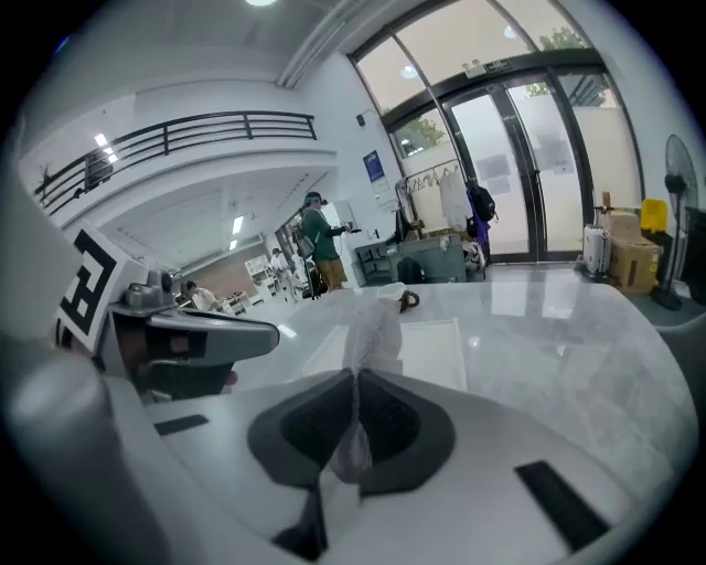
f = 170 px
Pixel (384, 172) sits 2.3 m from the camera.
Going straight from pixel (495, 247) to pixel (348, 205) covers 2.6 m.
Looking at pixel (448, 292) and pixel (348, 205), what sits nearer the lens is pixel (448, 292).
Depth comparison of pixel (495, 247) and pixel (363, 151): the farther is pixel (363, 151).
